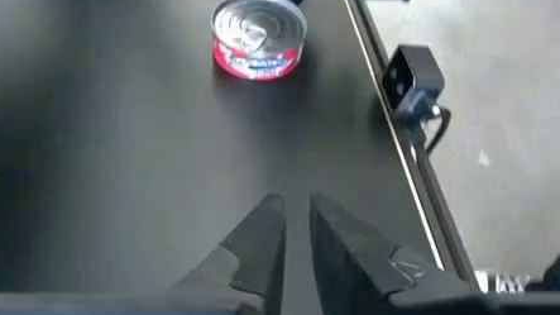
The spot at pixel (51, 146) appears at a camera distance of 30.4 centimetres.
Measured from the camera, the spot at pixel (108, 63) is 35.8 centimetres away.
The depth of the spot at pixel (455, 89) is 158.7 centimetres.
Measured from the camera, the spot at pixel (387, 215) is 31.0 centimetres away.
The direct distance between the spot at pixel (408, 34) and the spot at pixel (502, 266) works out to 98.4 centimetres.
